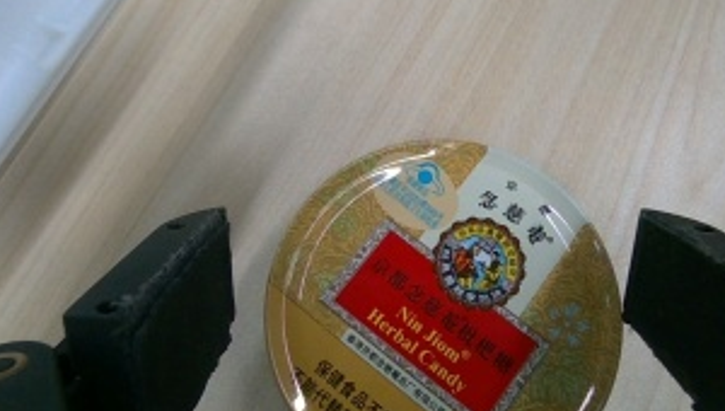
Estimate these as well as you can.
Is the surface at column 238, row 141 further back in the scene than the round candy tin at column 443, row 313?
Yep
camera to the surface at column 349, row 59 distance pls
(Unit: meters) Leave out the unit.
0.141
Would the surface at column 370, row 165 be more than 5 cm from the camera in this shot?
Yep
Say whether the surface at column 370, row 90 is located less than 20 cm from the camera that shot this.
Yep
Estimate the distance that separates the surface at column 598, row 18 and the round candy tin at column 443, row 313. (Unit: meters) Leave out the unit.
0.098
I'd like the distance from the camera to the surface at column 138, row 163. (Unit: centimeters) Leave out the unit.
13.6
